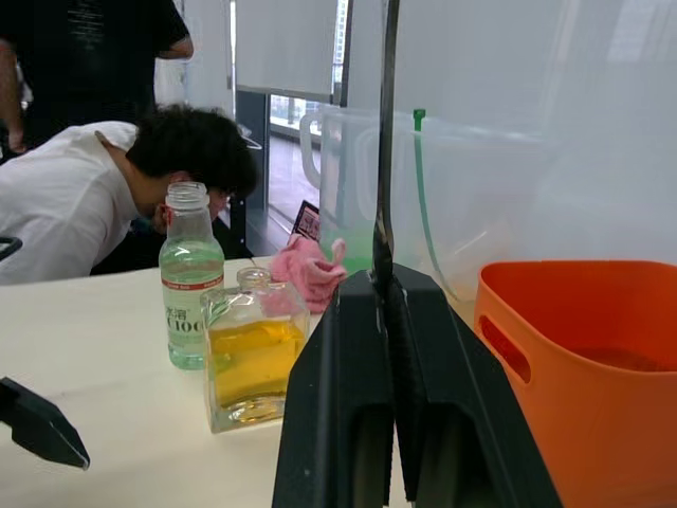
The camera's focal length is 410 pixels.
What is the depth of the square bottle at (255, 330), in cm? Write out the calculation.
Real span ≈ 14.9 cm
Edges: (252, 266), (260, 422)
Span in pixels = √((260 − 252)² + (422 − 266)²) = 156 px
Distance from the camera = focal length × real span / span in pixels = 410 × 14.9 / 156 = 39.2 cm
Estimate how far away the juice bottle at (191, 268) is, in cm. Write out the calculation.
Real span ≈ 20.2 cm
Edges: (191, 182), (191, 369)
Span in pixels = 369 − 182 = 187 px
Distance from the camera = focal length × real span / span in pixels = 410 × 20.2 / 187 = 44.3 cm
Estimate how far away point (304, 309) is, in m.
0.391
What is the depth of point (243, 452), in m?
0.356
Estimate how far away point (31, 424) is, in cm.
24.1
